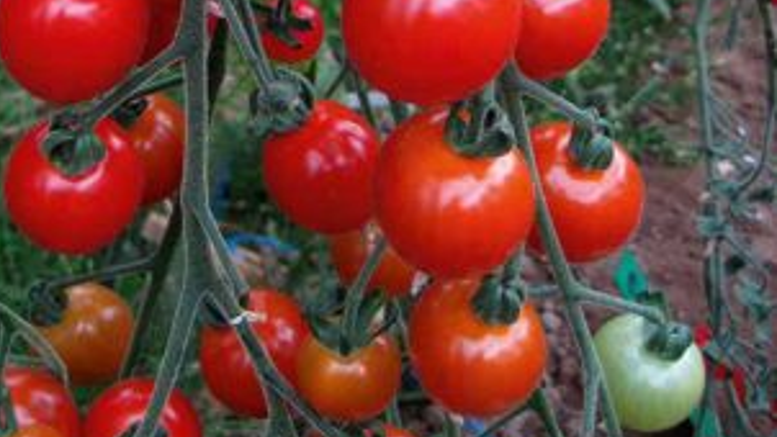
**Question:** Planning a pinch grasp on the green unripe tomato at [647, 376]: how wide is it in centimeters?
**Answer:** Best guess: 2.0cm.

